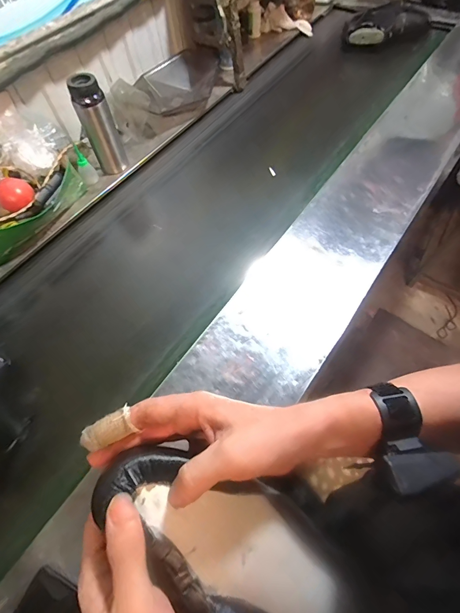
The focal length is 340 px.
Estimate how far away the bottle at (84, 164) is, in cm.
90.4
